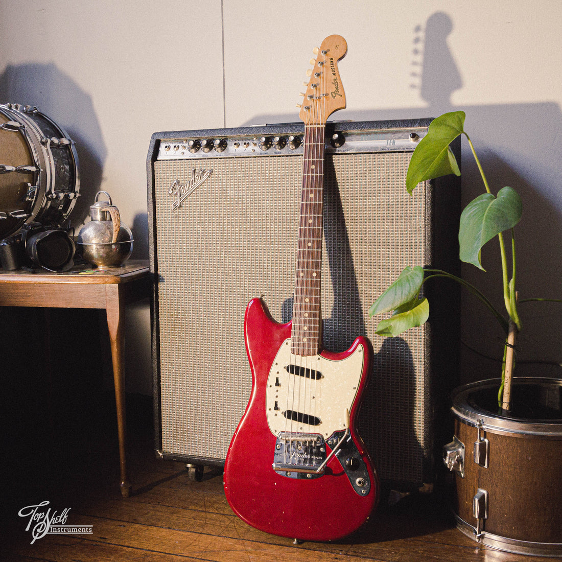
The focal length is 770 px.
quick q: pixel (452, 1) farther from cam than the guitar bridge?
yes
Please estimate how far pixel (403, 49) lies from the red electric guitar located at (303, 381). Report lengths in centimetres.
83
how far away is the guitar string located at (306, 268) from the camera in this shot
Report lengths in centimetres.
152
